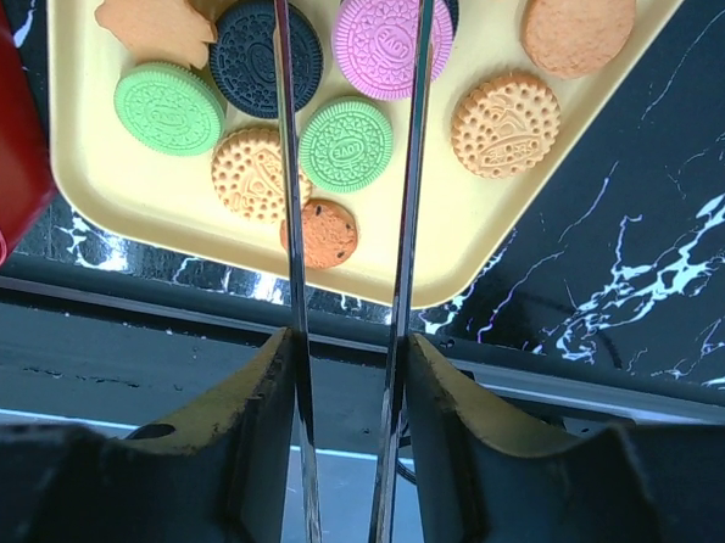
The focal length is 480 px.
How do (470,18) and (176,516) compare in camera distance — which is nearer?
(176,516)

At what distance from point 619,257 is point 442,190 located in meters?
0.127

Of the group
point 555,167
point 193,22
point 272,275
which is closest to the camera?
point 193,22

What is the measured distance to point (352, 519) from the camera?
519 mm

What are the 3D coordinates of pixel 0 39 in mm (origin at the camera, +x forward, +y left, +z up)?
(183, 141, 90)

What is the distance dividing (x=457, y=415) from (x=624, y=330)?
0.305 metres

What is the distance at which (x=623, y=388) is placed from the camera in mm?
412

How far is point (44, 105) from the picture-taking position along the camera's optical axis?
0.686ft

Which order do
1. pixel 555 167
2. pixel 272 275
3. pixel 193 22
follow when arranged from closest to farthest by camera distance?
pixel 193 22, pixel 555 167, pixel 272 275

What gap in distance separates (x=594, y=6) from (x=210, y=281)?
0.765 feet

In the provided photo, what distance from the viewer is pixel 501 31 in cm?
19.7

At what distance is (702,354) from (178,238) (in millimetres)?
379

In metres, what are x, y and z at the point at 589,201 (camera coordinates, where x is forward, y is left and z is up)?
(0.260, -0.123, 0.038)

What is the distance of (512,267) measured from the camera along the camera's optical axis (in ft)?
0.951

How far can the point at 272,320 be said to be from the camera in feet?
1.075

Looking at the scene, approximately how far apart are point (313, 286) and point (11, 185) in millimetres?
157

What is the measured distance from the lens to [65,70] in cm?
19.0

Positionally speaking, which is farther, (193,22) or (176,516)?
(193,22)

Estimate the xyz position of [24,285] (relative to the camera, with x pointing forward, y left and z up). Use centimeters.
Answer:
(29.4, 21.2, -0.9)

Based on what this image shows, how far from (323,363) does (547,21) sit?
245 mm

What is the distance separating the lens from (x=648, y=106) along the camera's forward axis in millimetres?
226

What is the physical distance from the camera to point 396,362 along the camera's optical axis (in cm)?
14.2

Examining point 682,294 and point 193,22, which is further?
point 682,294
